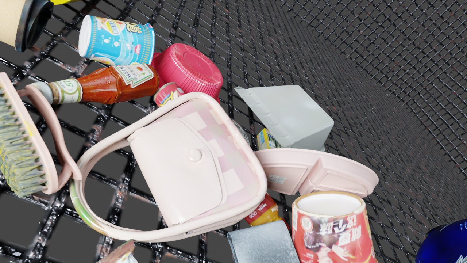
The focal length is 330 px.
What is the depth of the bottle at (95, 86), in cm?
51.3
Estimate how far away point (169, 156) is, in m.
0.396
